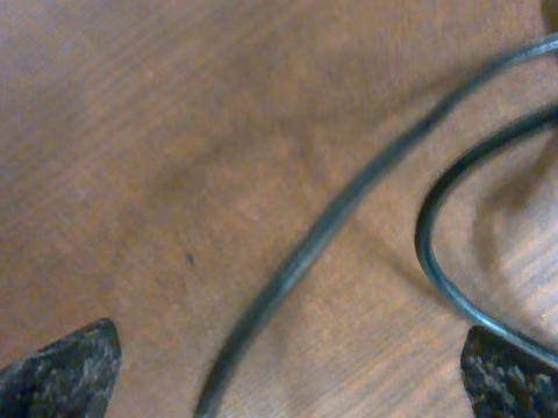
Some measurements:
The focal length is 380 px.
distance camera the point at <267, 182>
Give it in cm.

Approximately 16.3 cm.

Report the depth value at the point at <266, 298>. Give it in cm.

Approximately 15.9 cm.

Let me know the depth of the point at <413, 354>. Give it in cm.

Approximately 14.6 cm.

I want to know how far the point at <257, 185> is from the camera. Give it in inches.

Approximately 6.5 in.

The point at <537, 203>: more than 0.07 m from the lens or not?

Yes.

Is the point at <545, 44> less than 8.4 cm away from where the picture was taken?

No.

